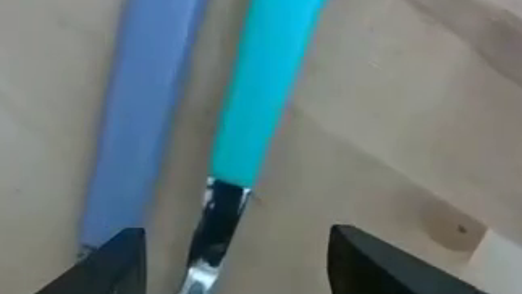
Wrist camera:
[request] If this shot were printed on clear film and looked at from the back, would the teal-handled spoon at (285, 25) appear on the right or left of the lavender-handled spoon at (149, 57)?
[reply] Left
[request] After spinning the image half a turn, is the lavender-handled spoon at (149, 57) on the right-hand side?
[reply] Yes
